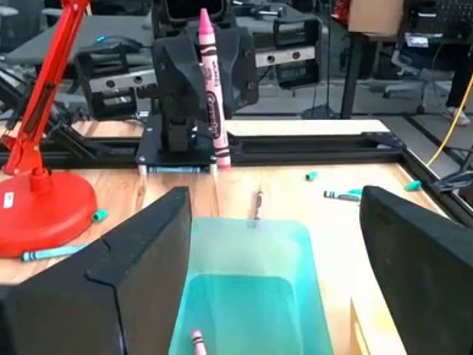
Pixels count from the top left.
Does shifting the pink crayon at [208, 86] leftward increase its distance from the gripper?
Yes

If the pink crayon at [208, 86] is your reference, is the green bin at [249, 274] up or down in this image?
Down

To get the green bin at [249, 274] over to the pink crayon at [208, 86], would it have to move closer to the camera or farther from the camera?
Closer

